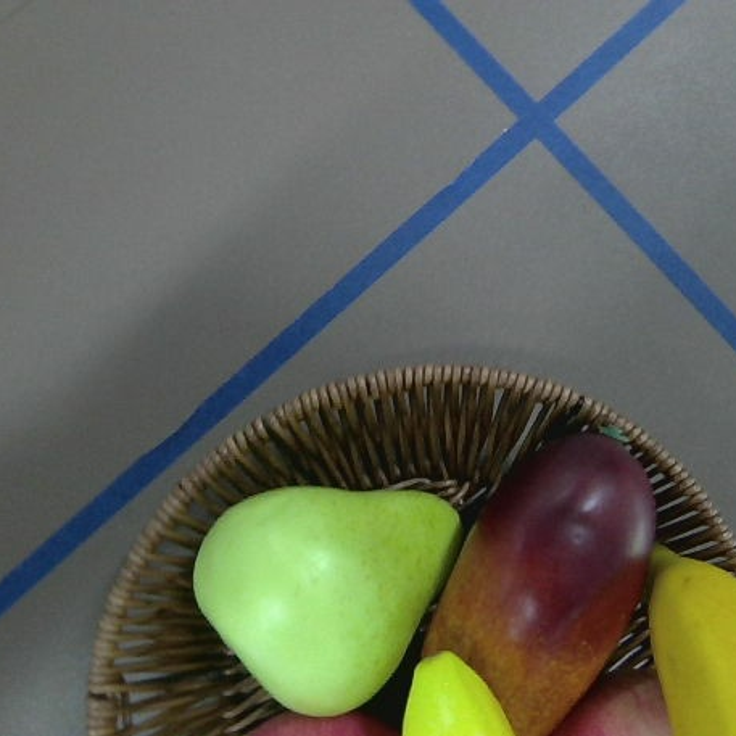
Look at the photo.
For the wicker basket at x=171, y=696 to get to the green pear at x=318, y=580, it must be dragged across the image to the right.
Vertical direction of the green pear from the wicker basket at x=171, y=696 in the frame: up
